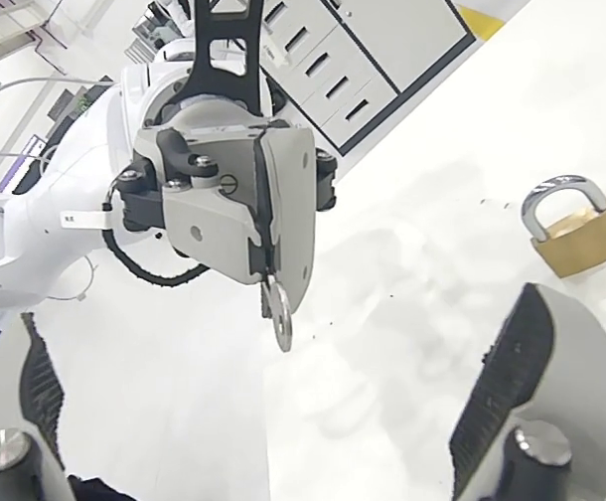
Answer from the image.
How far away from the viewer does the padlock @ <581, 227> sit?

The padlock @ <581, 227> has a depth from the camera of 26.0 cm.

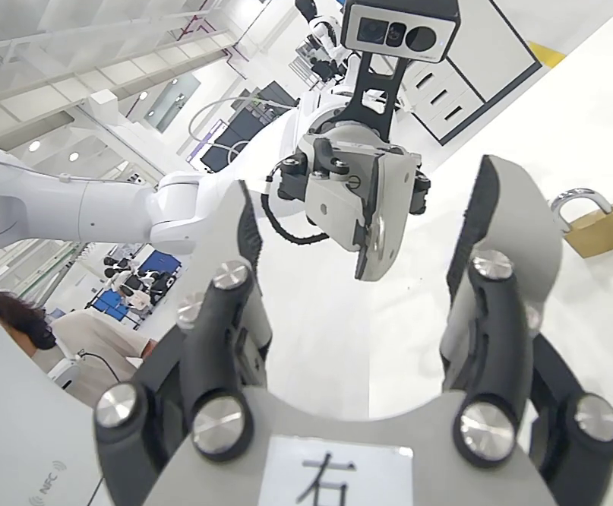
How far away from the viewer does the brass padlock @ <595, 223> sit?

The brass padlock @ <595, 223> has a depth from the camera of 24.0 cm.

